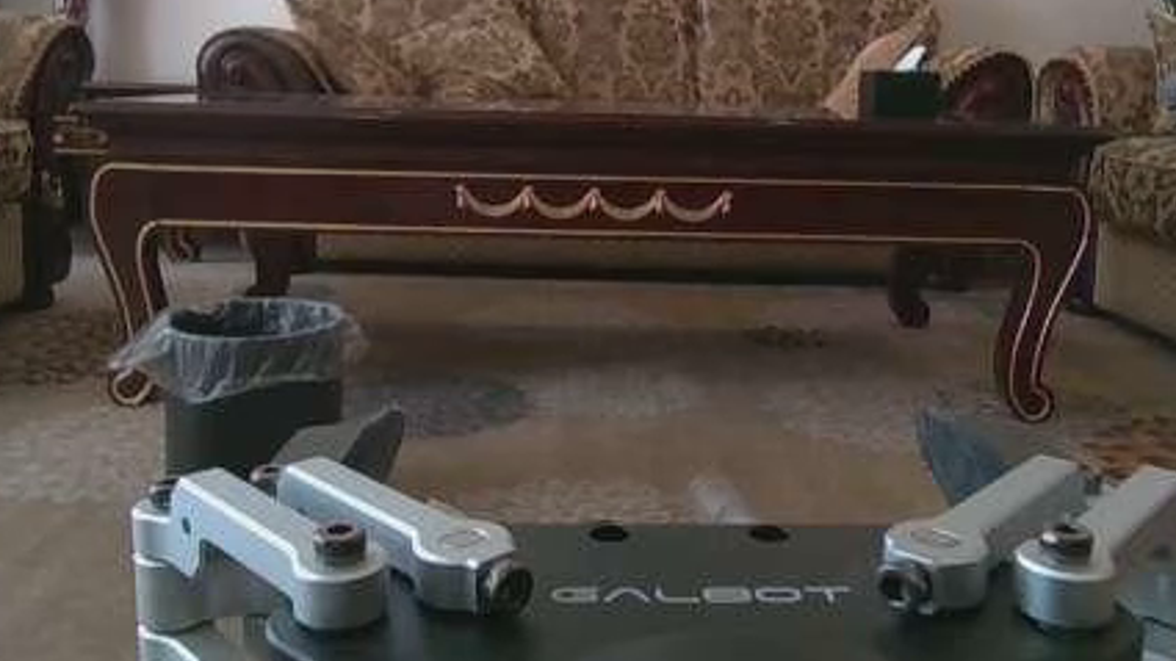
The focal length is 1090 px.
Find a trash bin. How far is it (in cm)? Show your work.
Location: (250, 369)
Endpoints: (165, 414), (348, 317)
Span in the image = √((348 − 165)² + (414 − 317)²) = 207 px
Real span ≈ 24.0 cm
Depth = focal length × real span / span in the image = 1090 × 24.0 / 207 = 126.4 cm
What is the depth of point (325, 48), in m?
3.041
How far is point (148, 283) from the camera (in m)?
1.777
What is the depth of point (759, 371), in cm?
212.4
